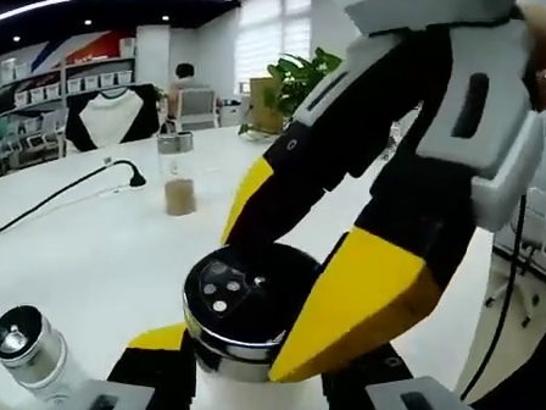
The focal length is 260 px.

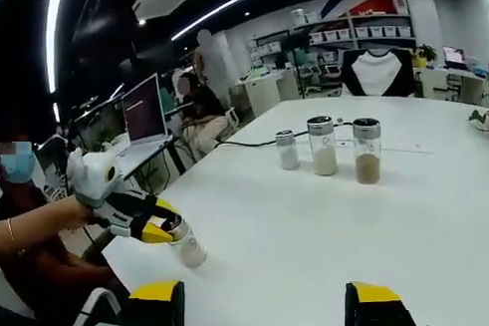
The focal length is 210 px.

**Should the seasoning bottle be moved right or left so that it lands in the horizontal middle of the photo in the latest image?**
left

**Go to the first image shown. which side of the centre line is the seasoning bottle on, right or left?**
left

